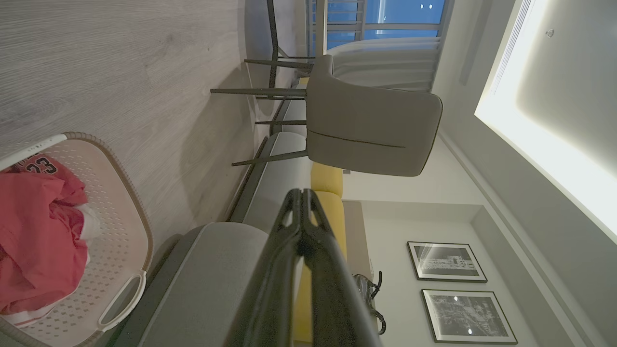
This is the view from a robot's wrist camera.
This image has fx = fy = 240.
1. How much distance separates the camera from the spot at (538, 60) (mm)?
It's roughly 2057 millimeters from the lens.
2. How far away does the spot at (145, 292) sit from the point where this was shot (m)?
0.567 meters, roughly.
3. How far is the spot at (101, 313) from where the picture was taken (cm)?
Maybe 37.1 centimeters.
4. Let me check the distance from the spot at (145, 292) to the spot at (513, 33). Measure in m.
Approximately 3.404 meters.
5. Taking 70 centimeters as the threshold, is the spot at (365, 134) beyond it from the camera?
Yep
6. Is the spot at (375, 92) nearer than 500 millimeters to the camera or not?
Nope
